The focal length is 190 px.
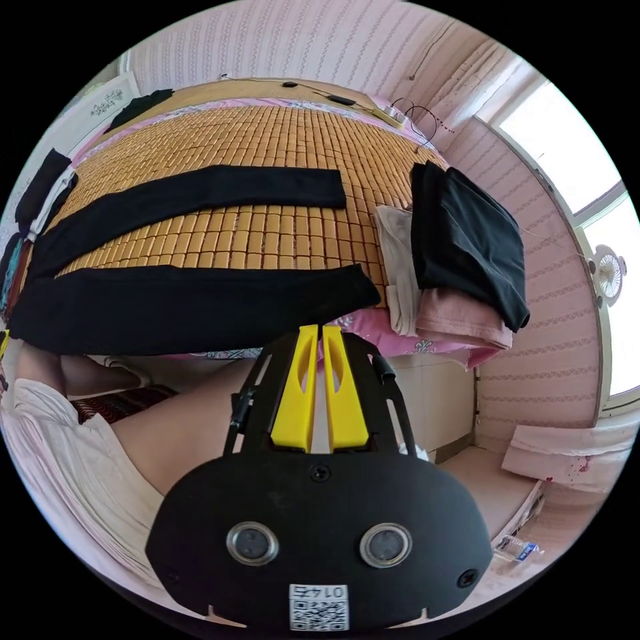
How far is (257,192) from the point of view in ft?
0.952

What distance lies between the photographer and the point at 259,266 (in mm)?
277

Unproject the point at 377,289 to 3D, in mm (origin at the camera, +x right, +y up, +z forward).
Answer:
(99, 68, 317)

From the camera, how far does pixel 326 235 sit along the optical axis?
31.8 centimetres

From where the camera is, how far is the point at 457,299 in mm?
244

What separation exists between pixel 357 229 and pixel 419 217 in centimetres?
12.3

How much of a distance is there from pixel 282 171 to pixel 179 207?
22.6 cm

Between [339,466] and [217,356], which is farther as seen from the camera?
[217,356]

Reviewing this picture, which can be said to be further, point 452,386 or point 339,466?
point 452,386

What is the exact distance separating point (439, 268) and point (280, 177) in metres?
0.350

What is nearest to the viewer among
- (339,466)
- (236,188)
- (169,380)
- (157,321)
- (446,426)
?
(339,466)

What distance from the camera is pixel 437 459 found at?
937 millimetres

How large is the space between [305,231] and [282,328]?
181 millimetres

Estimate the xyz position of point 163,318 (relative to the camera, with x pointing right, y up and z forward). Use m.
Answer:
(-0.243, 0.014, 0.225)

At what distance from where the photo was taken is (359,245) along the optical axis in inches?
12.97

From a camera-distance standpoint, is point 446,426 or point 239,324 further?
point 446,426

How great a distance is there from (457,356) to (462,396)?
0.585 m

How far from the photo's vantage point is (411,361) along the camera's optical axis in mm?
985

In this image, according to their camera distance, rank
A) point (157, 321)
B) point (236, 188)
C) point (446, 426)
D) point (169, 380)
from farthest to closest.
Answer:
point (446, 426), point (169, 380), point (236, 188), point (157, 321)

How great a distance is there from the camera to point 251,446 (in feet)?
0.179

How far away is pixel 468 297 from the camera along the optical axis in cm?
24.4

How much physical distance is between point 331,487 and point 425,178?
1.403 ft

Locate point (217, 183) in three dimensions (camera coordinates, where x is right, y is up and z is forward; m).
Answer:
(-0.210, 0.288, 0.273)
